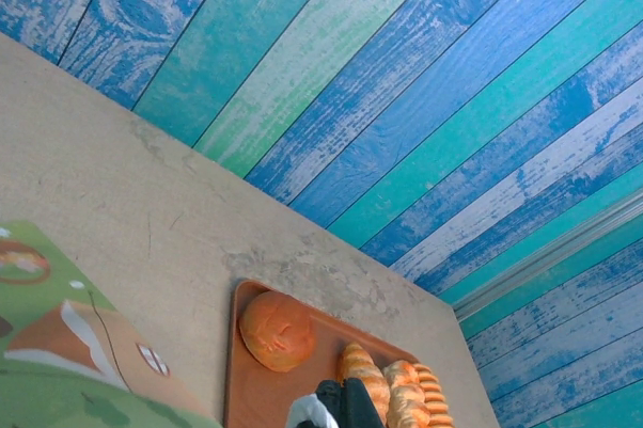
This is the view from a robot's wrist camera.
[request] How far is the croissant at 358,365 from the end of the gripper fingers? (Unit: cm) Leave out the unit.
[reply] 45.0
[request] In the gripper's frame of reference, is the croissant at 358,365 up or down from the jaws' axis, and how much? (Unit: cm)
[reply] down 29.2
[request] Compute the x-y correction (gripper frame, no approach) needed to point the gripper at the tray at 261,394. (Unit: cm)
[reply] left 8.1, down 25.2
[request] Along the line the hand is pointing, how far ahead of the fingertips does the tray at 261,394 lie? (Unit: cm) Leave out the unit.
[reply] 25.0
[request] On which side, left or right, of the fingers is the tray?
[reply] left
